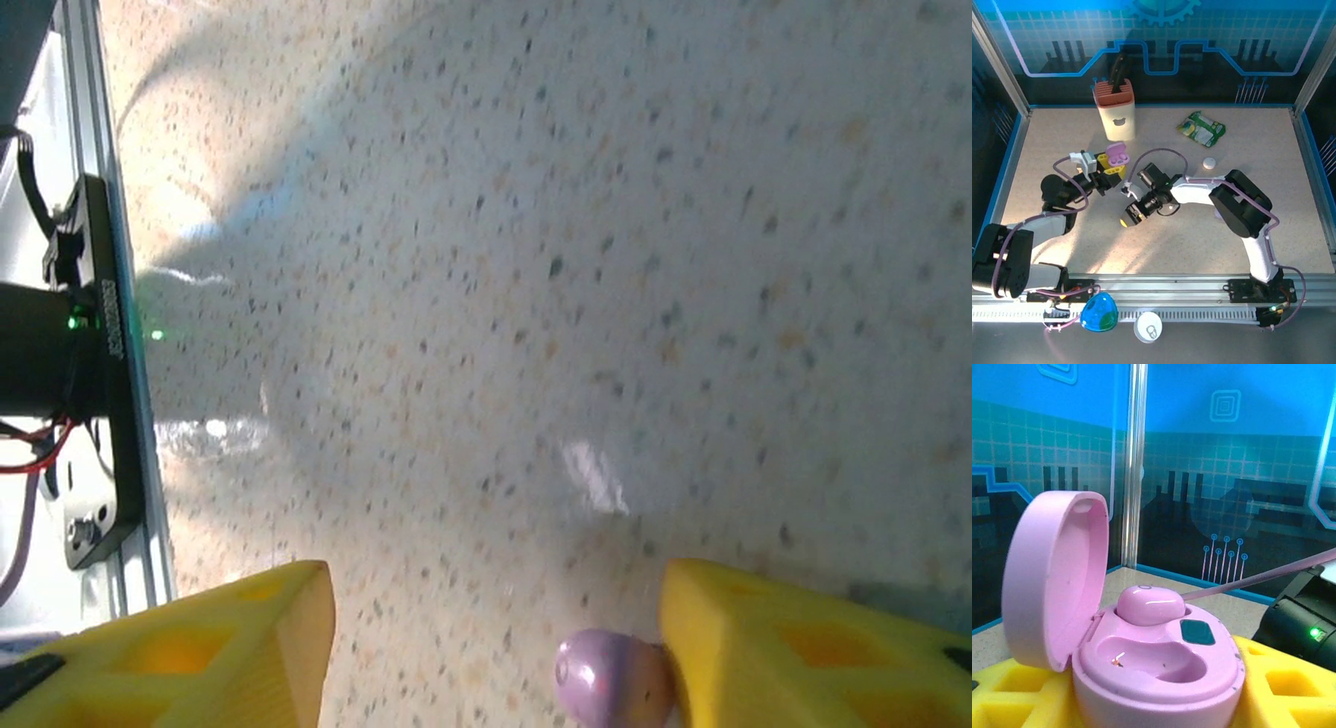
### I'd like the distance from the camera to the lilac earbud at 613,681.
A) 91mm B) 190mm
A)

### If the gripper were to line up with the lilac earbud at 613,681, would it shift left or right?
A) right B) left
A)

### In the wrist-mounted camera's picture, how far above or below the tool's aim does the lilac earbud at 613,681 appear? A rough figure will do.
Down: 12mm.

